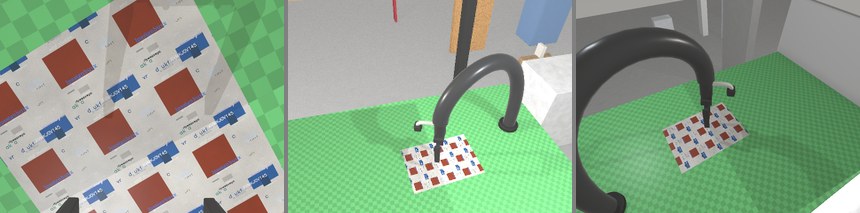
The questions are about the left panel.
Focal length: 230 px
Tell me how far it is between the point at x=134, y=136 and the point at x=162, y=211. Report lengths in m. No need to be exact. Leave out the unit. 0.08
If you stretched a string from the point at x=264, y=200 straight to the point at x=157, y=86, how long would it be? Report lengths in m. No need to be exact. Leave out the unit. 0.15
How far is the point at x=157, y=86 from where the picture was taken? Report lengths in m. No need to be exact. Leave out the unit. 0.20
